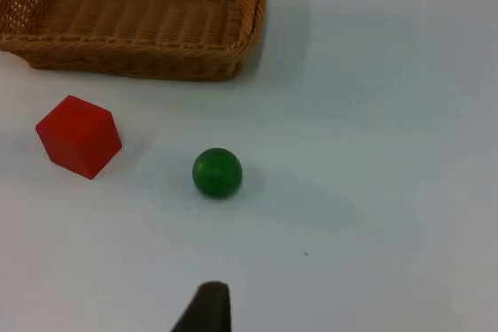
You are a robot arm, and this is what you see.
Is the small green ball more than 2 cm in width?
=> yes
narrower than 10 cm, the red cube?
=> yes
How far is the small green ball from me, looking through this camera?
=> 46.2 cm
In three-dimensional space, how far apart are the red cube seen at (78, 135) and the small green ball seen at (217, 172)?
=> 12.4 cm
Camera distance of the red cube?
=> 47.1 cm
